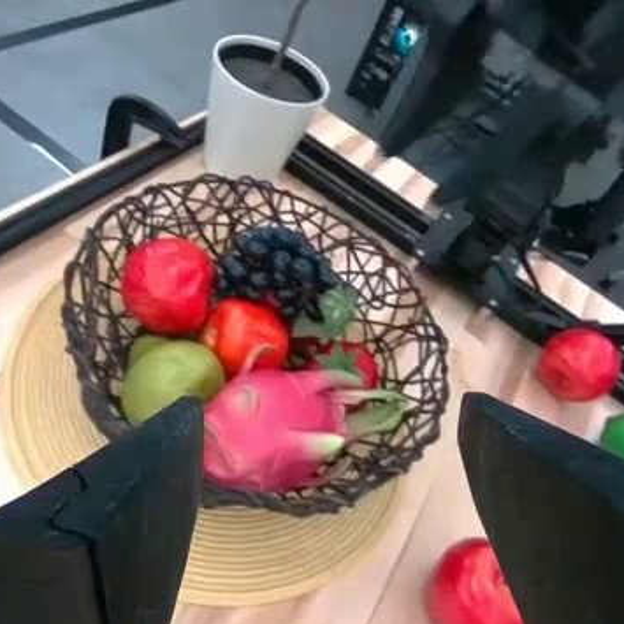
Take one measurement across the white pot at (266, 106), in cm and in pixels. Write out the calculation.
Real size ~ 12.3 cm
Opposite edges: (208, 102), (318, 112)
Apparent size = sqrt((318 - 208)**2 + (112 - 102)**2) = 110 px
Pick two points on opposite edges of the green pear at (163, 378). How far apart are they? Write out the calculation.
Real size ~ 7.4 cm
Opposite edges: (122, 392), (217, 360)
Apparent size = sqrt((217 - 122)**2 + (392 - 360)**2) = 100 px
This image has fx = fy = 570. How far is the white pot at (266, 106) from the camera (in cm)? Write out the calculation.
Depth = focal length * real size / apparent size = 570 * 12.3 / 110 = 63.7 cm
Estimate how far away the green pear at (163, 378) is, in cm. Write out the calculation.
Depth = focal length * real size / apparent size = 570 * 7.4 / 100 = 42.2 cm
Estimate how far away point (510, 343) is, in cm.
69.5
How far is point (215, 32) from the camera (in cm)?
288.0
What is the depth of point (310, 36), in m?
3.00
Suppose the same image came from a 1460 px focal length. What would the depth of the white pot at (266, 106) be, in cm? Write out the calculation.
Depth = focal length * real size / apparent size = 1460 * 12.3 / 110 = 163.3 cm
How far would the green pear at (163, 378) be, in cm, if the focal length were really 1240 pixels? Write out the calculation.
Depth = focal length * real size / apparent size = 1240 * 7.4 / 100 = 91.8 cm
